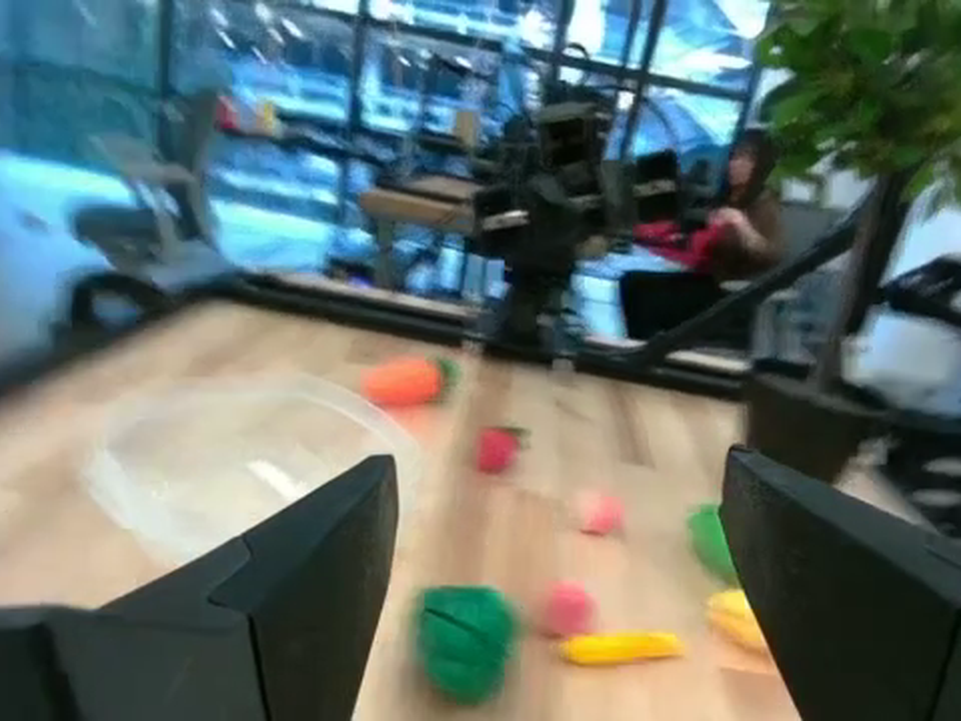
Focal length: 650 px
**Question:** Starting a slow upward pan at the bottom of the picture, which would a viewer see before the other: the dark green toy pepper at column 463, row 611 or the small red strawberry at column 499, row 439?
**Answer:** the dark green toy pepper

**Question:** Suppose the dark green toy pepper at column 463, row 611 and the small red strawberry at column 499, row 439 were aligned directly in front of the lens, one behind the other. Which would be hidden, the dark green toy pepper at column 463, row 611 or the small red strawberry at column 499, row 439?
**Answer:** the small red strawberry

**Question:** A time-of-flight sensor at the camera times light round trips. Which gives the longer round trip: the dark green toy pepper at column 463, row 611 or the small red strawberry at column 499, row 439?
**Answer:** the small red strawberry

